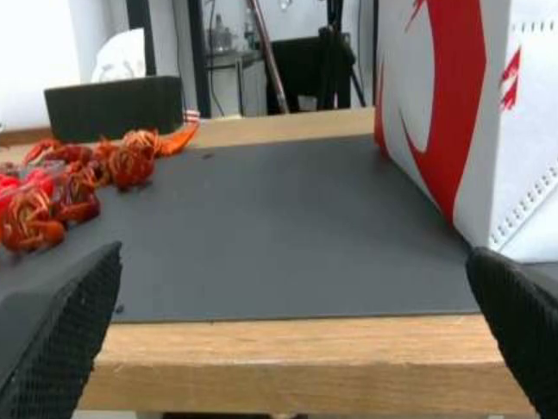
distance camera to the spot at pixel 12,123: 84.4 cm.
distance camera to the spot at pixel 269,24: 268.9 cm.
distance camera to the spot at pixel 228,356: 18.2 cm.
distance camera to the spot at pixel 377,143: 49.0 cm.
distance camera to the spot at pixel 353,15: 248.2 cm.
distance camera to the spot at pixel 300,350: 18.2 cm.
